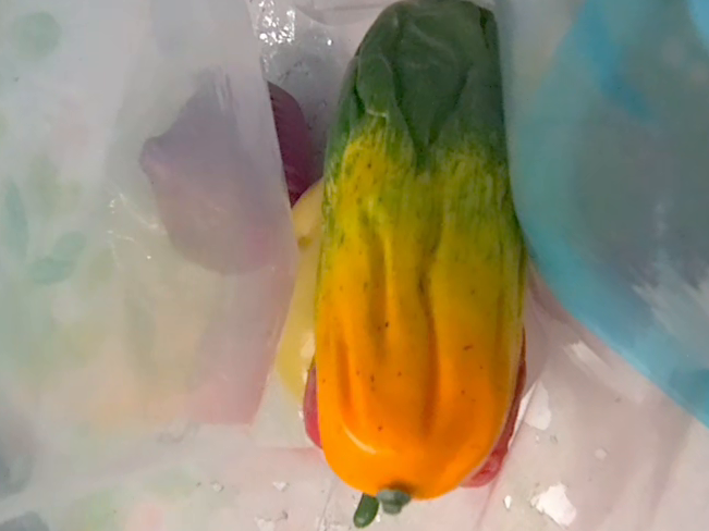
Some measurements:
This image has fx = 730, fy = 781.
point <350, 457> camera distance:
163 millimetres
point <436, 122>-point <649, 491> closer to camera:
Point <436, 122>
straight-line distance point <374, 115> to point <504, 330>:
54 millimetres
